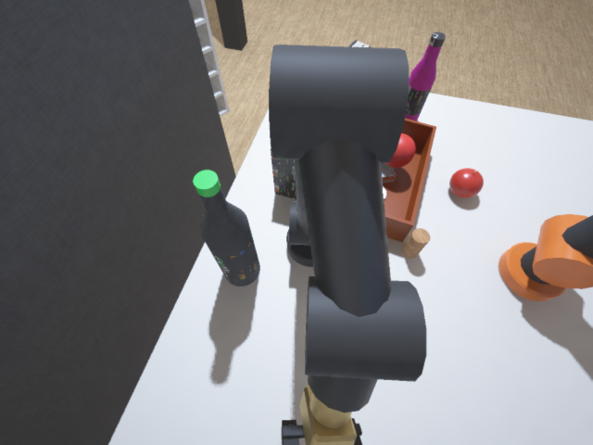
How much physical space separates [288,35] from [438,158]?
2.163 meters

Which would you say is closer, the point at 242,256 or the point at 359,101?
the point at 359,101

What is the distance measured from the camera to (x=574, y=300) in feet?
1.994

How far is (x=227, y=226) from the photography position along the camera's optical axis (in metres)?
0.442

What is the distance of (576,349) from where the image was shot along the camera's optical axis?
56.3 cm

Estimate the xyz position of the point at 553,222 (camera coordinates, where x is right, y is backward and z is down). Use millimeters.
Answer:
(462, -549, -1)

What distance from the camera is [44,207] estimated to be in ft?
2.017

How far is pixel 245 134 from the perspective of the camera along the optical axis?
189.4cm

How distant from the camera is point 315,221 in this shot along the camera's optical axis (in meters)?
0.235

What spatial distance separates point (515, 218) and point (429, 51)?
0.428 metres

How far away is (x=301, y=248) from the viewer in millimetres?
626

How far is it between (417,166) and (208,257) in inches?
21.89

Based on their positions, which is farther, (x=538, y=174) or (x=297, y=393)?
(x=538, y=174)

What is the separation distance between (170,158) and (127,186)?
0.664ft

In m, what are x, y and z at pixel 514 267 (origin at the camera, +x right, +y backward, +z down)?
(0.433, -0.606, 0.089)

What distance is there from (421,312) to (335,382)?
9.4cm

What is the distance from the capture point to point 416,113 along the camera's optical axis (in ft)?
2.667

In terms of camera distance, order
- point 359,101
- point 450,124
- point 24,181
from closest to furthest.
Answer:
point 359,101
point 24,181
point 450,124

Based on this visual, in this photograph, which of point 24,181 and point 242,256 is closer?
point 242,256

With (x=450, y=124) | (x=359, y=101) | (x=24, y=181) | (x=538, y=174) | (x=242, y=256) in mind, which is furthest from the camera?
(x=450, y=124)

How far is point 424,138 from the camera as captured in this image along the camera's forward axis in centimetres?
78.0

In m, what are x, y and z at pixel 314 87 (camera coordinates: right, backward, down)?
(0.012, -0.197, -0.087)

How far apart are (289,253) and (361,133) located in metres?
0.462
